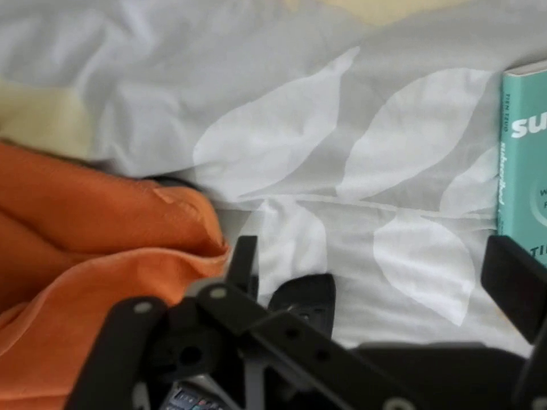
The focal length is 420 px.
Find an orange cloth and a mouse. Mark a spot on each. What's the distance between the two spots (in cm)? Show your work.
Orange cloth: at (25, 228), depth ~ 31.9 cm
Mouse: at (306, 295), depth ~ 40.3 cm
Difference in the image plane ~ 22.9 cm
Depth difference = 40.3 - 31.9 = 8.4 cm
Distance = sqrt(difference in the image plane**2 + depth difference**2) = sqrt(22.9**2 + 8.4**2) = 24.4 cm
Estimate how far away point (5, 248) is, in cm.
31.1
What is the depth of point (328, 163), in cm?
35.6
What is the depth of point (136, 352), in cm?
9.1
